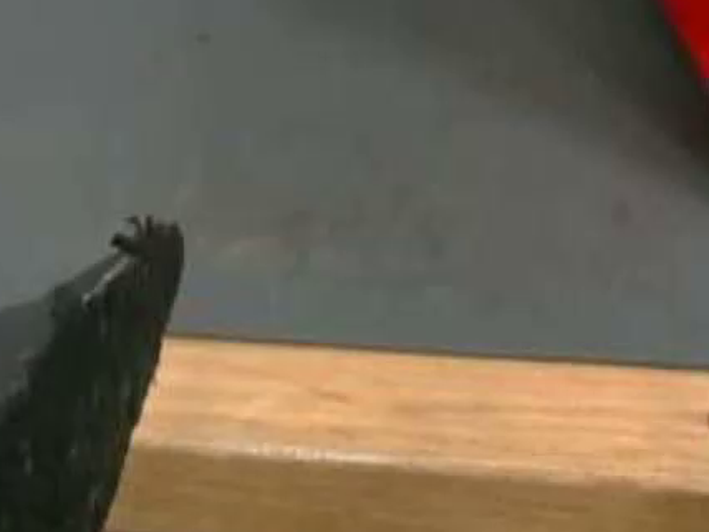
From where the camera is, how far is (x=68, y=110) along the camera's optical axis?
31.9 centimetres

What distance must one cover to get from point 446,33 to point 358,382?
176 mm

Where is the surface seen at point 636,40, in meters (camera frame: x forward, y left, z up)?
(0.322, -0.118, 0.070)

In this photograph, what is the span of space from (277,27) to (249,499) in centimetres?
20.8

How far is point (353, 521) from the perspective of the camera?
18.7 cm

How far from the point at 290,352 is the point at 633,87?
0.16 metres

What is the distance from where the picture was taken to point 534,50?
324 mm

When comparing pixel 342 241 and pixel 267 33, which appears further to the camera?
pixel 267 33

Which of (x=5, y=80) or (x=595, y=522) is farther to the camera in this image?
(x=5, y=80)

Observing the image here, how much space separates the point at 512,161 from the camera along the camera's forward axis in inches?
10.45

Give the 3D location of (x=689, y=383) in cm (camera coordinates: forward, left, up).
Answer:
(18.7, -8.1, -2.1)

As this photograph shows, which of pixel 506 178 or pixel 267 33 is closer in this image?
pixel 506 178

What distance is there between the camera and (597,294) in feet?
0.70

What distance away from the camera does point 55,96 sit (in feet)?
1.08

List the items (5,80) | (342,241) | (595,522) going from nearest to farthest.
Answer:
(595,522)
(342,241)
(5,80)

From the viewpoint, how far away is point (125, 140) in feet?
0.98

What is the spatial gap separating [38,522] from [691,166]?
0.722ft

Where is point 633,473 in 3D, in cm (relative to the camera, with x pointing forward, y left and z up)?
(17.0, -6.1, -3.4)

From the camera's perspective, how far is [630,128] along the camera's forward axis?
0.894ft

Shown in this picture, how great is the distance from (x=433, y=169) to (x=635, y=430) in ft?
0.35

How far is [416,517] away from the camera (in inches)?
7.21

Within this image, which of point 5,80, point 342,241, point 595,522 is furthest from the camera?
point 5,80

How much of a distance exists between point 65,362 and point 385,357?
11.4 cm
